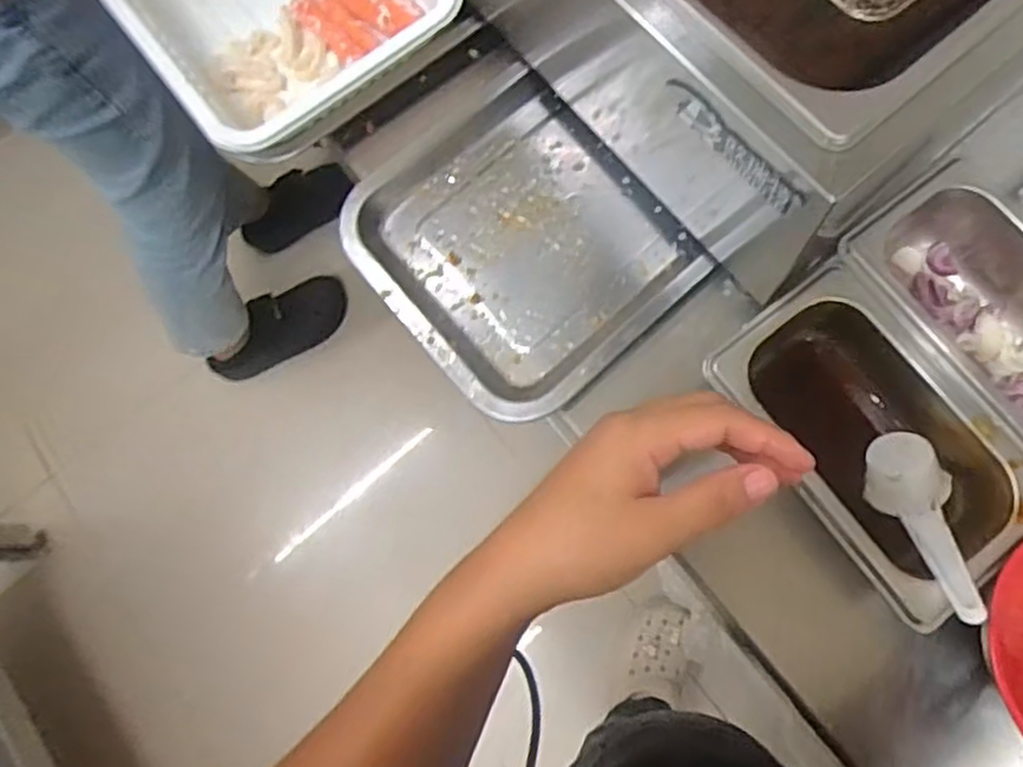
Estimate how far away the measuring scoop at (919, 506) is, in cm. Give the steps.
Edge pixels: (865, 458), (987, 613)
Physical size: about 10.4 cm
Size in pixels = sqrt((987 - 865)^2 + (613 - 458)^2) = 197 px
Focal length: about 760 px
Depth = focal length * physical size / size in pixels = 760 * 10.4 / 197 = 40.1 cm
